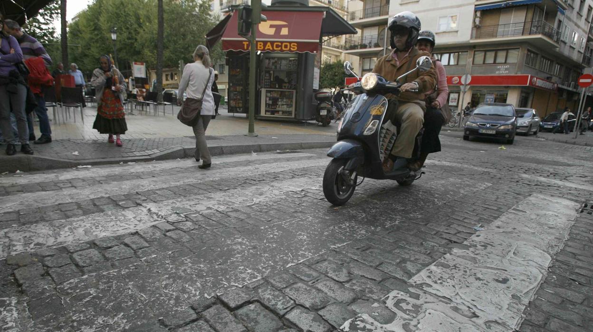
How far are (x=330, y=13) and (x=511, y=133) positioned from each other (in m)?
8.38

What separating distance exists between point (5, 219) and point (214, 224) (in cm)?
187

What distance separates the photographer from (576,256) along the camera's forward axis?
111 inches

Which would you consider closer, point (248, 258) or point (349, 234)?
point (248, 258)

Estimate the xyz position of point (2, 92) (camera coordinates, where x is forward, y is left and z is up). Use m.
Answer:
(4.92, 4.30, 1.08)

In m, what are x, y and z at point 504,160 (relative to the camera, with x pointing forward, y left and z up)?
(8.42, -5.19, 0.14)

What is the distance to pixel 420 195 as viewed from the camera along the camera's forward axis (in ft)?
14.9

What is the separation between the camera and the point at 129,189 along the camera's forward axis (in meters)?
4.18

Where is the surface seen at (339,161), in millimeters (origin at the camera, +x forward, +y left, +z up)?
(3686, -465, 49)

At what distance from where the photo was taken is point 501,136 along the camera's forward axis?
13.0 meters

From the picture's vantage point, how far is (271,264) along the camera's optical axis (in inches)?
95.1

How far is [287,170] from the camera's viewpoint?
5664 millimetres

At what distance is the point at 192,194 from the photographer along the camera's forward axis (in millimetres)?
4078

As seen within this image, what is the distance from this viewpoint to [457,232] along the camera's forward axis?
10.6ft

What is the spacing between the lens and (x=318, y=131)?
1221 cm

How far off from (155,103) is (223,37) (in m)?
4.03

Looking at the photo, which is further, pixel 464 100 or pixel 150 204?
pixel 464 100

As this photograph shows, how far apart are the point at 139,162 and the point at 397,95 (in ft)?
14.6

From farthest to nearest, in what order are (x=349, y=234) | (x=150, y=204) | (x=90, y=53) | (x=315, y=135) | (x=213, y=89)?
(x=90, y=53), (x=213, y=89), (x=315, y=135), (x=150, y=204), (x=349, y=234)

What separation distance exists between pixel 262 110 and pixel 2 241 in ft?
40.9

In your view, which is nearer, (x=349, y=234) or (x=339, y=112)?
(x=349, y=234)

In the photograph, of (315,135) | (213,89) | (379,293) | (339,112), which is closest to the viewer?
(379,293)

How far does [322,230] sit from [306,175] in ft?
7.59
